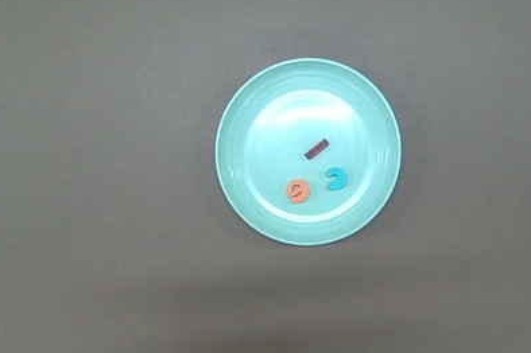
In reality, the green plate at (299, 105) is 19.6 cm wide.
